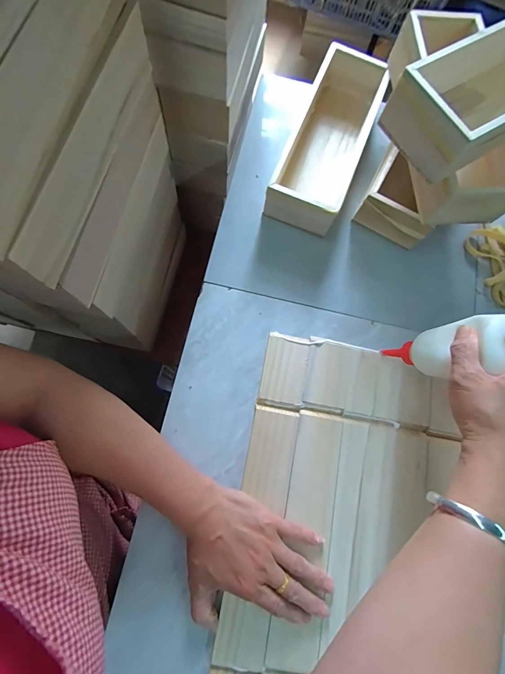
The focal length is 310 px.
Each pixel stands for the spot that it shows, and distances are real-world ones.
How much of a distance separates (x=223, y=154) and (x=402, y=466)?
53.9cm

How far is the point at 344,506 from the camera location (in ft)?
1.23

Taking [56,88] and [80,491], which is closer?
[56,88]

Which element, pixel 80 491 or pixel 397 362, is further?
pixel 397 362

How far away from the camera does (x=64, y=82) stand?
242mm

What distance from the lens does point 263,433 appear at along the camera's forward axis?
0.39 m

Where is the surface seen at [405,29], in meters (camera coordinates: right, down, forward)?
(0.215, -0.432, 0.433)

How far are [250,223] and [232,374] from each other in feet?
0.76

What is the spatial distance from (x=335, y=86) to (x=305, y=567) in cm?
71.5

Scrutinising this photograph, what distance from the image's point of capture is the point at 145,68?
0.34 metres

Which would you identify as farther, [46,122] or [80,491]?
[80,491]

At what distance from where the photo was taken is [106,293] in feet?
1.21

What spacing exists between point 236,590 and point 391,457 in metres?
0.23

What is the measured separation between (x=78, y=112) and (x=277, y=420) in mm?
370

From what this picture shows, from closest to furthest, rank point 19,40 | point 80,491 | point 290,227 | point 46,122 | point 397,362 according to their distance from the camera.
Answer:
point 19,40 < point 46,122 < point 80,491 < point 397,362 < point 290,227

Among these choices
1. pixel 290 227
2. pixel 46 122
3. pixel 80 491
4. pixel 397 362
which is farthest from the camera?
pixel 290 227

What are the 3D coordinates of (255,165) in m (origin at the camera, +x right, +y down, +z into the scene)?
(0.005, -0.278, 0.499)

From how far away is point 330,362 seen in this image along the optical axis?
16.34 inches

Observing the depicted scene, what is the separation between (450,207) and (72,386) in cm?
47.4

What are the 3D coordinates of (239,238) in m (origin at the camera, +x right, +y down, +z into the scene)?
(-0.020, -0.148, 0.464)

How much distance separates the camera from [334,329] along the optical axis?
438 mm

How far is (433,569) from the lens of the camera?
0.684ft

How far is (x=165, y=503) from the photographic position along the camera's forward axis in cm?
31.7
